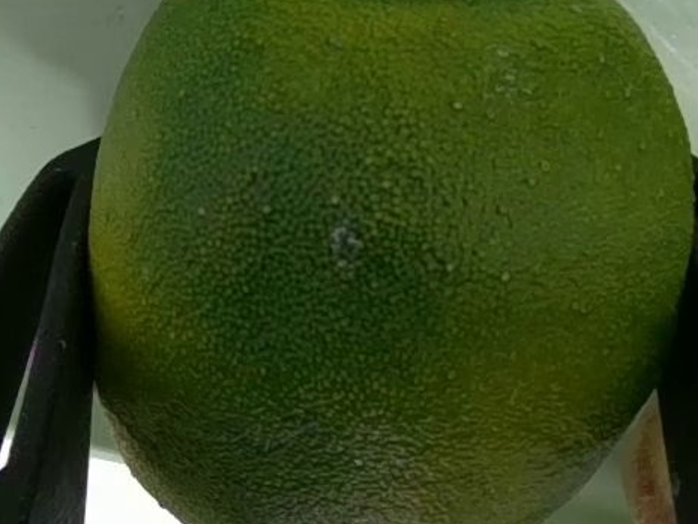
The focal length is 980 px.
> distance camera the lime near 388,237
[millimeters] A rough figure will do. Leave out the unit.
84
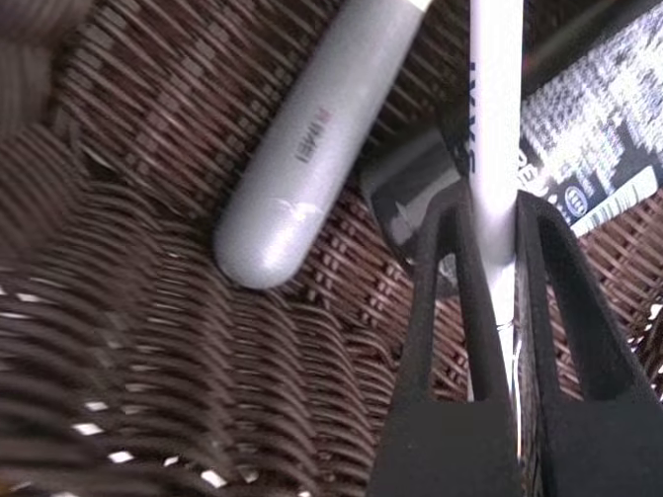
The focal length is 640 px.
> distance camera the slim white pen near 494,54
[millimeters] A rough figure will do. Leave out the unit.
107
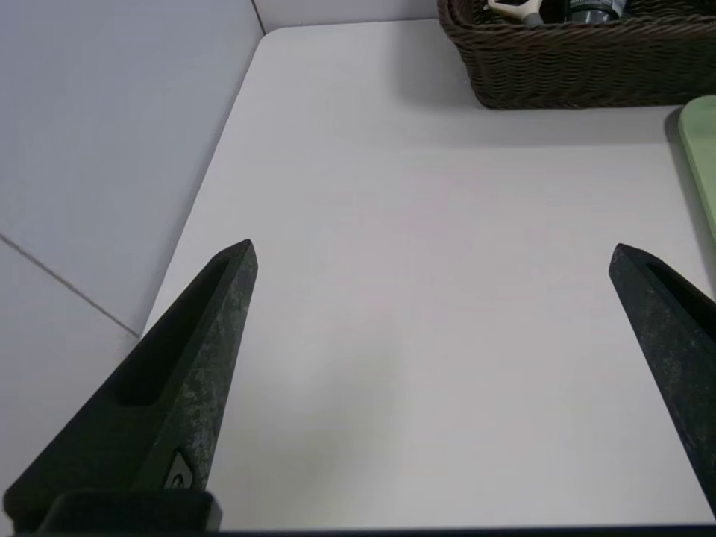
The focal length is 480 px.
> distance camera the brown basket near 631,66
[millimeters] A rough figure will do. Leave out the unit.
368
